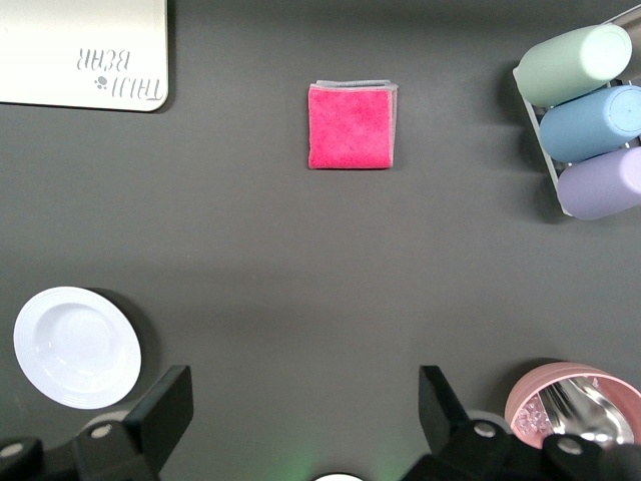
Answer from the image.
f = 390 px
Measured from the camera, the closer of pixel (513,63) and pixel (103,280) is pixel (513,63).
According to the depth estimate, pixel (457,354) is 622 mm from the camera.
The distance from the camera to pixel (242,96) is 568 mm.
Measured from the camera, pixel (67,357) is 677 mm away.
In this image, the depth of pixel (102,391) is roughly 667 mm.
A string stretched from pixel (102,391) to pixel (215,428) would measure 206 mm.
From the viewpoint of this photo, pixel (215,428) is 690 mm away.
